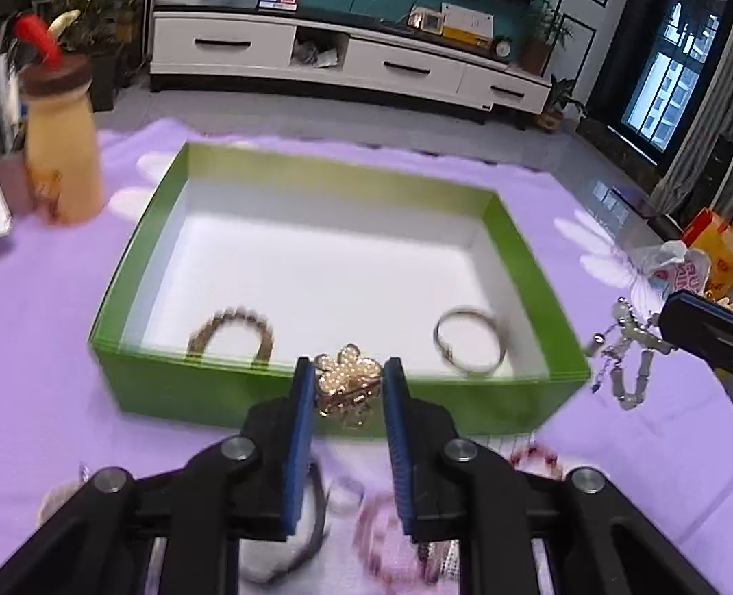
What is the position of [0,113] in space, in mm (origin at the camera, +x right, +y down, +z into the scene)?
(-342, -164, 251)

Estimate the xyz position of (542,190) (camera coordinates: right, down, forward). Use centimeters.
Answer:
(26.8, -15.8, 58.3)

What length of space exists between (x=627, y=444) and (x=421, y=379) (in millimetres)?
227

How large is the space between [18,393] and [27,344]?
0.04m

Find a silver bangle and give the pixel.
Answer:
(468, 344)

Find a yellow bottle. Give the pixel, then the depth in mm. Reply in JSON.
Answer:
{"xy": [63, 150], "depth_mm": 256}

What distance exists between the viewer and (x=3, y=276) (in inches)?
9.44

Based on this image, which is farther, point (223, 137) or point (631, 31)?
point (631, 31)

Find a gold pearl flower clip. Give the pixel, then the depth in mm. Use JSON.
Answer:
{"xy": [347, 385], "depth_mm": 122}

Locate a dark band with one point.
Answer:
(292,541)

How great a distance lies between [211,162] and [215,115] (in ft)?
4.46

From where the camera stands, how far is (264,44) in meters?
1.48

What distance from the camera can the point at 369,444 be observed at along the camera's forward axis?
24.7 cm

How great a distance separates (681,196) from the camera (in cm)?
177.8

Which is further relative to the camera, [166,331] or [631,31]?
[631,31]

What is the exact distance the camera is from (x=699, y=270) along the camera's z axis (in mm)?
928

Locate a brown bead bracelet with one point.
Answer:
[232, 333]

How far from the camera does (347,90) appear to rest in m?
1.77

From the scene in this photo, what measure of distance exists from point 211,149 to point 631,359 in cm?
43.8

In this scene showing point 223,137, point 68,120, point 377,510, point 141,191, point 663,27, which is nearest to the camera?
point 377,510

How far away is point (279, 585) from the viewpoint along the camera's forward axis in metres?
0.17

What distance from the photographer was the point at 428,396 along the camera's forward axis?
0.688ft
